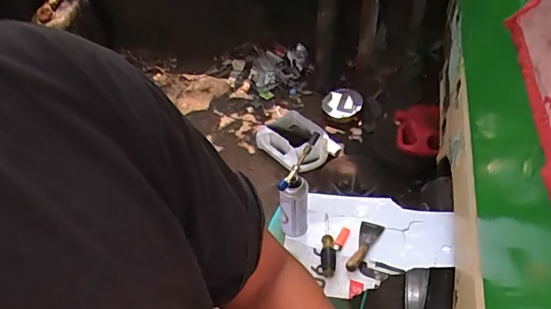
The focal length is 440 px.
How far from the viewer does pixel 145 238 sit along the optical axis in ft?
0.731

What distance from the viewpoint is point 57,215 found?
19.1 centimetres

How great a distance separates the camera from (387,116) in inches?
69.62

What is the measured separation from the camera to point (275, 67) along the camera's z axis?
217.6 centimetres

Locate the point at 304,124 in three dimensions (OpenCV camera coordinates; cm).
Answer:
(12.3, -12.9, 190.5)

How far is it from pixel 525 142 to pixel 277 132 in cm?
93.9

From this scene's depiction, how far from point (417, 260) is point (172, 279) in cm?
86.0

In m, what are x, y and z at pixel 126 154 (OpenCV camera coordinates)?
(-0.077, 0.000, 0.229)

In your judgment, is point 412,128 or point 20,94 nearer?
point 20,94

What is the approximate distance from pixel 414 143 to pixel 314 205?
646 millimetres

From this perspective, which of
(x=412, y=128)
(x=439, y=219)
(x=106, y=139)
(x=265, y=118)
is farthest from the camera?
(x=265, y=118)

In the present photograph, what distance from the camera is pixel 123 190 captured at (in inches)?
8.76

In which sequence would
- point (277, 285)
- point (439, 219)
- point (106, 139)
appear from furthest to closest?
point (439, 219), point (277, 285), point (106, 139)

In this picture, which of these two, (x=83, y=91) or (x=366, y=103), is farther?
(x=366, y=103)

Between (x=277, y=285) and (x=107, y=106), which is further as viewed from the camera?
(x=277, y=285)

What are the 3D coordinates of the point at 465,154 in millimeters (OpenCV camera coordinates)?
(447, -1, 1048)

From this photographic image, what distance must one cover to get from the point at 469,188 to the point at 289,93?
1.190 m

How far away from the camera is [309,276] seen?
41.3 cm

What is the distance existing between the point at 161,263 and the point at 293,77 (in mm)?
2000

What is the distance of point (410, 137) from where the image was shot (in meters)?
1.605

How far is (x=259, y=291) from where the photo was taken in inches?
15.96

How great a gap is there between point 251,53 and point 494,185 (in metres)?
1.241

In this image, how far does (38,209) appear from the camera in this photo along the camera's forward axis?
18.7 cm
